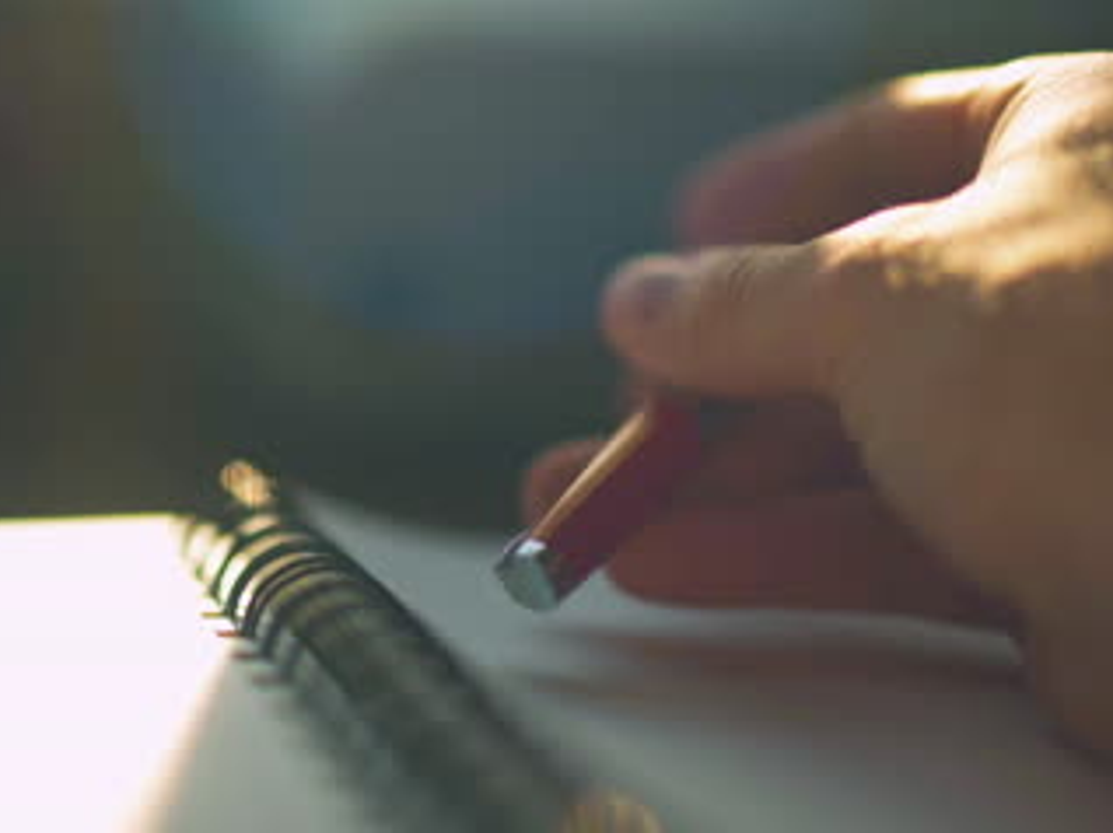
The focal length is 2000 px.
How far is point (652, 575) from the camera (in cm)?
33.0
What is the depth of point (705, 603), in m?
0.327
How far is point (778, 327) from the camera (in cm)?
29.3
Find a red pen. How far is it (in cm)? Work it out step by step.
Position in the image: (607, 502)
Edge pixels: (512, 596), (701, 404)
Apparent span = sqrt((701 - 512)^2 + (596 - 404)^2) = 269 px
Real span: about 4.2 cm
Distance from the camera = focal length * real span / apparent span = 2000 * 4.2 / 269 = 31.2 cm
